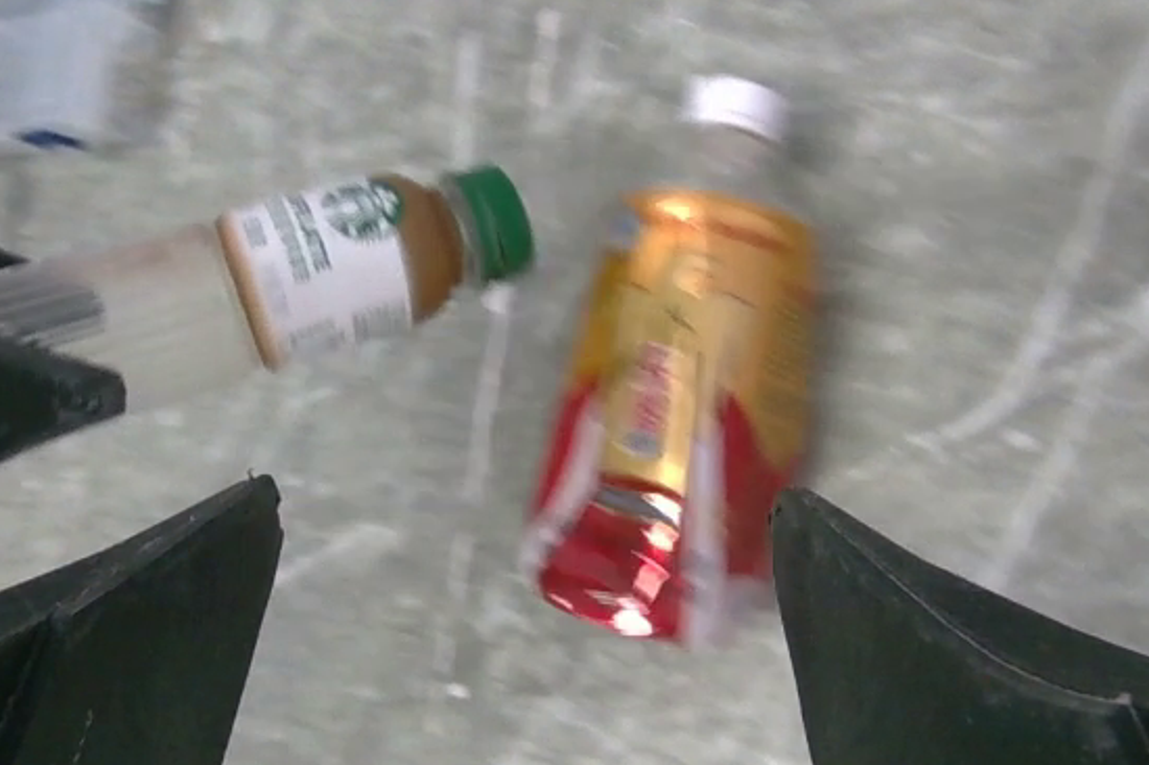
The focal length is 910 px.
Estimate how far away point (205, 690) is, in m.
0.12
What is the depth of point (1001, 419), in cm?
28.6
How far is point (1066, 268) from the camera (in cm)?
28.2
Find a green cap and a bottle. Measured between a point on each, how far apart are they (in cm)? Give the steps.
Green cap: at (498, 222), depth ~ 29.3 cm
Bottle: at (684, 410), depth ~ 27.2 cm
Gap across the image ~ 8.3 cm
Depth gap = 29.3 - 27.2 = 2.1 cm
Total distance = sqrt(gap across the image**2 + depth gap**2) = sqrt(8.3**2 + 2.1**2) = 8.6 cm
